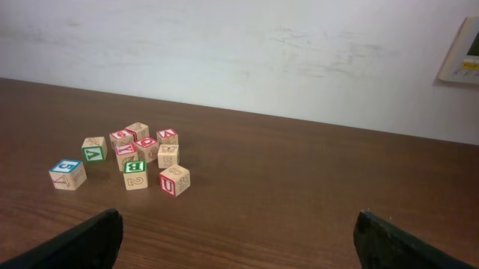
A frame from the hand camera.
[request] What's the grasp width for the green-topped block, in millimeters? Roughly is fine.
[reply] About 32 mm
[request] In this picture, how far from the camera is the green-topped block, in millimeters? Roughly is fine.
[reply] About 348 mm
[request] Let me know the depth of the tan cube. Give it in millimeters. Roughly is fine.
[reply] About 396 mm
